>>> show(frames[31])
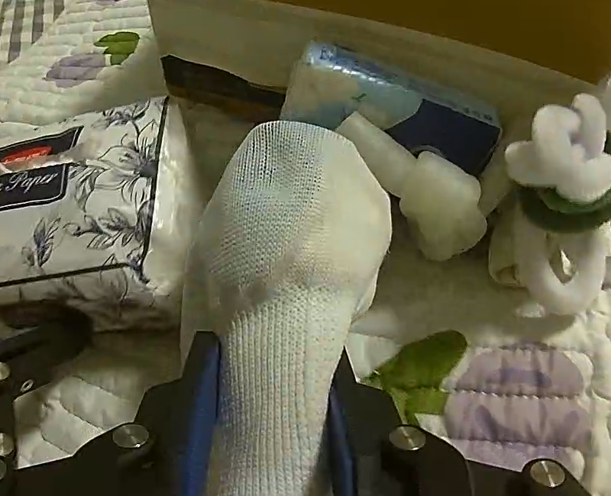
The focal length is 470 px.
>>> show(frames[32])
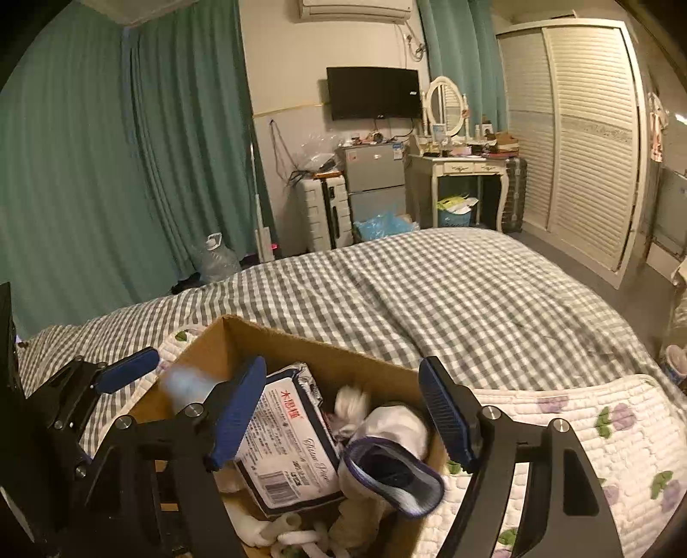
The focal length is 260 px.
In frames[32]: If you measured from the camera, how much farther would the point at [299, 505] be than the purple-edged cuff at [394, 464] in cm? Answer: 4.6cm
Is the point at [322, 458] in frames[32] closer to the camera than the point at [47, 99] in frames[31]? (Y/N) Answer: Y
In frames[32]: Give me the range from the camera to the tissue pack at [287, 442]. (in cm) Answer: 16.2cm
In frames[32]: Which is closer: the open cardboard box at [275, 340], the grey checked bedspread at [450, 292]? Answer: the open cardboard box
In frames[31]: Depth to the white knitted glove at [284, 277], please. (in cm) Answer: 10.6cm
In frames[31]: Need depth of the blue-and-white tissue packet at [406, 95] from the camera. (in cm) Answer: 14.7cm
